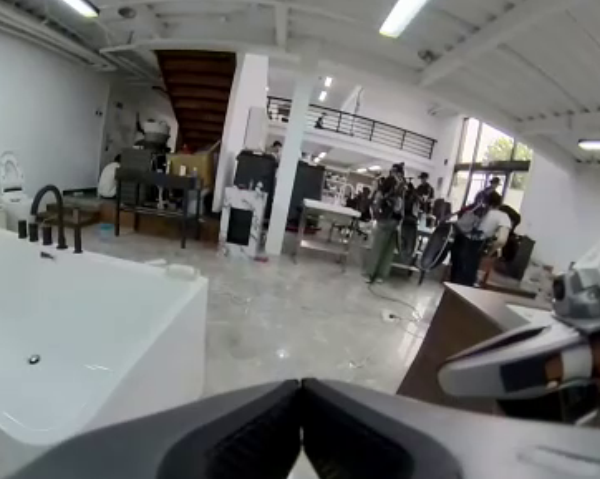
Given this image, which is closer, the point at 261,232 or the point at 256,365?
the point at 256,365

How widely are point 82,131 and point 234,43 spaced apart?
2.839 metres

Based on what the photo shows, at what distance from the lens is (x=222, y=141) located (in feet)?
10.118

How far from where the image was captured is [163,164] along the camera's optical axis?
3.104 m

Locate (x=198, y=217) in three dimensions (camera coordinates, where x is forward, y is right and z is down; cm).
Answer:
(302.7, -128.9, -28.6)

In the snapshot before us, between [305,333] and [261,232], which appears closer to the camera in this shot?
[305,333]

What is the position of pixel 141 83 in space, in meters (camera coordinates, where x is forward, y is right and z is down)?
(3.963, -3.025, -3.085)

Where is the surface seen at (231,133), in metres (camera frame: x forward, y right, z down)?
(3.136, -0.901, -1.419)

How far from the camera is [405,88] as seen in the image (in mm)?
2931

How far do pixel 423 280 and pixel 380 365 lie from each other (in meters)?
2.370

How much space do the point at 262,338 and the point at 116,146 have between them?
16.165 ft

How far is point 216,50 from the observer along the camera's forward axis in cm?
274.8

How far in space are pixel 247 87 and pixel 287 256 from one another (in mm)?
2554

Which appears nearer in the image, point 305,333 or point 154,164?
point 305,333

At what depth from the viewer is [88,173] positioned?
3.498 metres

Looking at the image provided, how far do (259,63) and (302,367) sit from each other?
14.272ft

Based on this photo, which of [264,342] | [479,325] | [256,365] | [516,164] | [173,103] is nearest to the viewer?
[479,325]

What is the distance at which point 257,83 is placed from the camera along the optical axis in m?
3.852

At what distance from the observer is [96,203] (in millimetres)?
2952

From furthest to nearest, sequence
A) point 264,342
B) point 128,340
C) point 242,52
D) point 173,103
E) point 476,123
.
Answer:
point 476,123 → point 173,103 → point 242,52 → point 264,342 → point 128,340

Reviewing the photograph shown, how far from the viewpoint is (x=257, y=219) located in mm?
2705

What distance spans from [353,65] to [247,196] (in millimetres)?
2078

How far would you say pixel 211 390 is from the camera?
0.963 m
